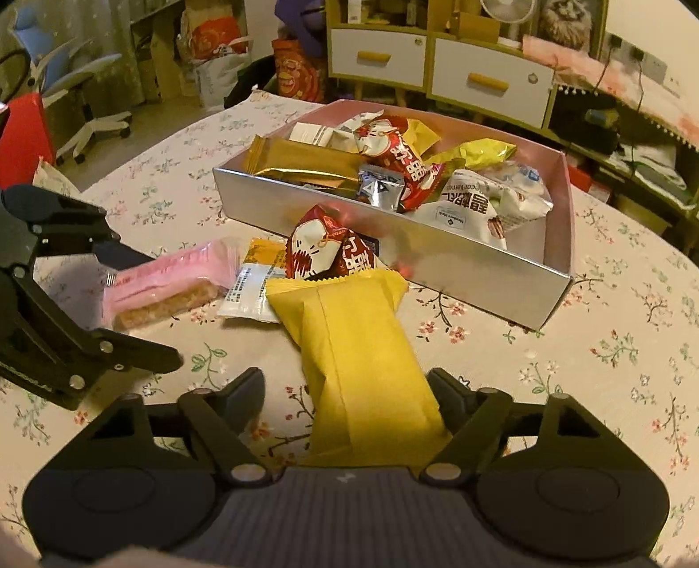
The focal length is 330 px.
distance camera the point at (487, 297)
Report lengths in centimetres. 18.0 centimetres
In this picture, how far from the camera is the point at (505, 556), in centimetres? 3.1 centimetres
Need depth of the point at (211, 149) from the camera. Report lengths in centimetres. 36.4 centimetres
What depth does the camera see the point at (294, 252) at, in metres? 0.183 metres
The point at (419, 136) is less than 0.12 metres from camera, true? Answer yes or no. no
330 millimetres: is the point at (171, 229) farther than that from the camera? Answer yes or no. no
